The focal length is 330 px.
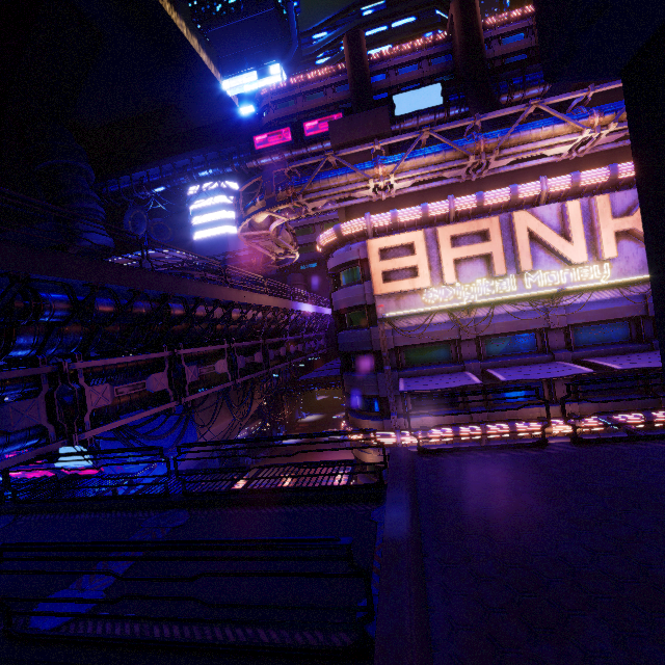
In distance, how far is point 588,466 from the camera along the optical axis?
5797mm

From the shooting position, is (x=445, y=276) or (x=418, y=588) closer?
(x=418, y=588)

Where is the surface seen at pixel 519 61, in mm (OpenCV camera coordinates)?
(23927, -34725, 42656)

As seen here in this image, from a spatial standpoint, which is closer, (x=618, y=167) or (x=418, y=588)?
(x=418, y=588)

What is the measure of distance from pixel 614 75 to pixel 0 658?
28.1 feet

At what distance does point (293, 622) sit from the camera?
3609mm

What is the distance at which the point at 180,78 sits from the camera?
65.0m

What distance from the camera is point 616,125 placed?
49.3 feet

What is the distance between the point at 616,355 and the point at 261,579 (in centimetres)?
2131

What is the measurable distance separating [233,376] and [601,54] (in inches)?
767

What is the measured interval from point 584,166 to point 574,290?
9803 mm

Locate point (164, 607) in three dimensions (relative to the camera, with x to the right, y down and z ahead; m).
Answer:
(-2.41, 3.94, 4.77)

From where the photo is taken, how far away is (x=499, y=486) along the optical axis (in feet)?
18.1

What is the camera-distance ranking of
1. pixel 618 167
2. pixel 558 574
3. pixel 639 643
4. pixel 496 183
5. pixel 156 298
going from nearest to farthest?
pixel 639 643
pixel 558 574
pixel 156 298
pixel 618 167
pixel 496 183

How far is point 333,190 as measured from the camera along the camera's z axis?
17.9m

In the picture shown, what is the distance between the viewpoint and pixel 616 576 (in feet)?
11.4

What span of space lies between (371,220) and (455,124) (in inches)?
257

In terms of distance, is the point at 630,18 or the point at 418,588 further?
the point at 418,588

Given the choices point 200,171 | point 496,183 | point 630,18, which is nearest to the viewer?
point 630,18

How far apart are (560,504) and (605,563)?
47.9 inches

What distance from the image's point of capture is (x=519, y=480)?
5.64 m

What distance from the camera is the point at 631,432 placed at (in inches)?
335

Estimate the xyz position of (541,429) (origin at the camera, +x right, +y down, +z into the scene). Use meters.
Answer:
(4.30, 2.00, 6.83)
